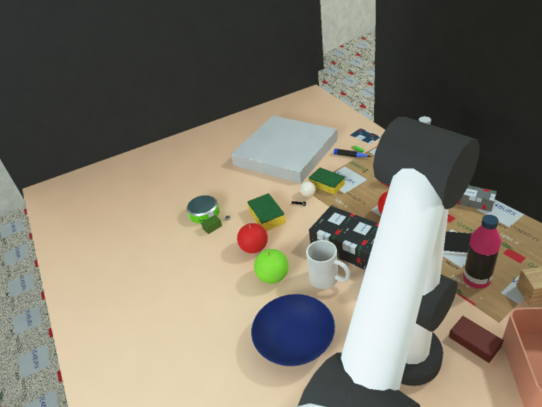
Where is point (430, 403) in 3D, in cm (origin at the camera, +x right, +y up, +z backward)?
(28.6, -35.6, -83.6)

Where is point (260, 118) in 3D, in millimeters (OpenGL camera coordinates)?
(-37, 302, -1684)

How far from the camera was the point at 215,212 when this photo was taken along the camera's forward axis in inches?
50.64

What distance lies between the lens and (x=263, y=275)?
1.056 m

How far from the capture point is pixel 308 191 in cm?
128.9

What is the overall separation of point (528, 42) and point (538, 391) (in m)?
0.952

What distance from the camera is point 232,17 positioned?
1.537 m

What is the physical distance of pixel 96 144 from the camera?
1.554 metres

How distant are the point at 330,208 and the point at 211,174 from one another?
44.1 centimetres

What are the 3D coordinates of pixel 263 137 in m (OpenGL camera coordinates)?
(-0.022, 0.207, -1.501)

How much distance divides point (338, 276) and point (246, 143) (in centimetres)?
59.8

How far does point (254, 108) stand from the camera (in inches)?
68.56

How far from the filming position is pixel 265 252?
42.27 inches

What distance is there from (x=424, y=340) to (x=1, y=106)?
1265mm

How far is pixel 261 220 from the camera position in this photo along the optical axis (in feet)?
3.986

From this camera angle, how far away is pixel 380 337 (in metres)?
0.503
